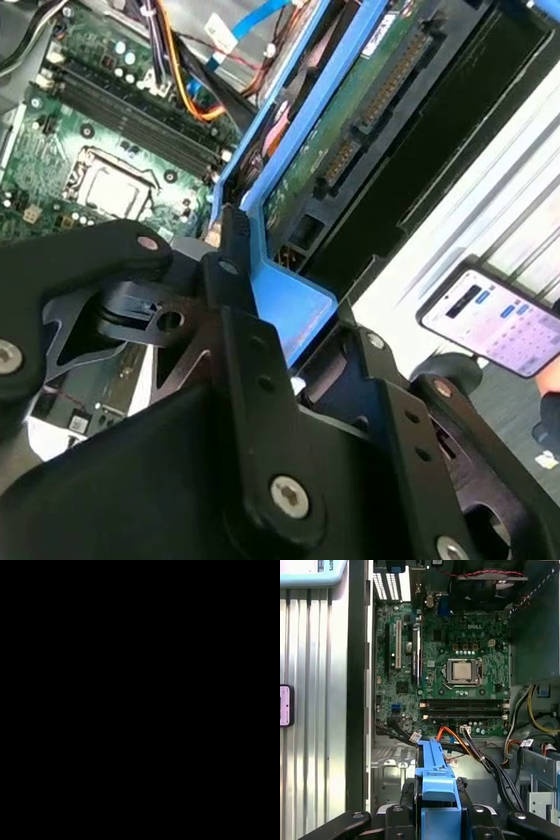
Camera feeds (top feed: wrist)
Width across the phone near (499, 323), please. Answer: 7.9 cm.
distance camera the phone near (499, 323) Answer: 48.8 cm.
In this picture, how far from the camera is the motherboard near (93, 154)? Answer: 39.8 cm.
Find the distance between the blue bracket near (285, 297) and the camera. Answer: 13.3 cm.
